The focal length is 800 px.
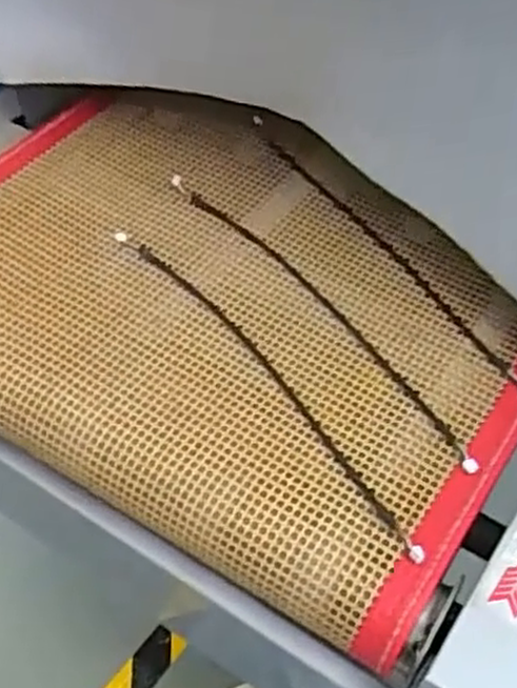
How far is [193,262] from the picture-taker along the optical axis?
0.512 meters

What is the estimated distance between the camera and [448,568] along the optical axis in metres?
0.373

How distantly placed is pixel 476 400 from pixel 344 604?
14.0 cm

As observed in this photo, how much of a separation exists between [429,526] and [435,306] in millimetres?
154

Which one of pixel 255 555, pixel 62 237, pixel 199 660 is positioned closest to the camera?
pixel 255 555

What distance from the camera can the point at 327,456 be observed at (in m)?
0.417

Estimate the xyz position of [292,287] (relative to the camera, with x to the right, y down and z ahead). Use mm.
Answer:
(21, -34, 495)

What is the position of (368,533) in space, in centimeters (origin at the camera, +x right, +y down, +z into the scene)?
(5.4, 9.3, 38.6)

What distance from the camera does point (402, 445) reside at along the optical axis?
0.420 metres

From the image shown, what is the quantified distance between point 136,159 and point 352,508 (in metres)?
0.297

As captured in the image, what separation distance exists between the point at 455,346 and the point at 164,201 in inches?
8.49

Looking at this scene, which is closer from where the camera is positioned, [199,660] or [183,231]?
[183,231]

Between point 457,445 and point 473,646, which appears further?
point 457,445

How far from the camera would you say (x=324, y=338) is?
0.470 metres

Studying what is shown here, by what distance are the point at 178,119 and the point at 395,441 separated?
0.935ft

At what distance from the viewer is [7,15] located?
704mm

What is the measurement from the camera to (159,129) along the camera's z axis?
22.67 inches

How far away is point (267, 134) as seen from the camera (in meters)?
0.561

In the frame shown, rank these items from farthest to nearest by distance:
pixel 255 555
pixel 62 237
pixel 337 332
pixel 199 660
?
pixel 199 660, pixel 62 237, pixel 337 332, pixel 255 555

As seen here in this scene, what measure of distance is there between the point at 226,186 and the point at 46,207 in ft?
0.396

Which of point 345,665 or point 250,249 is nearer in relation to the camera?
point 345,665

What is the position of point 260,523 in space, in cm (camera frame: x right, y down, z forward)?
(0.1, 9.0, 39.6)

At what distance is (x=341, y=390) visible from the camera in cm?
44.6
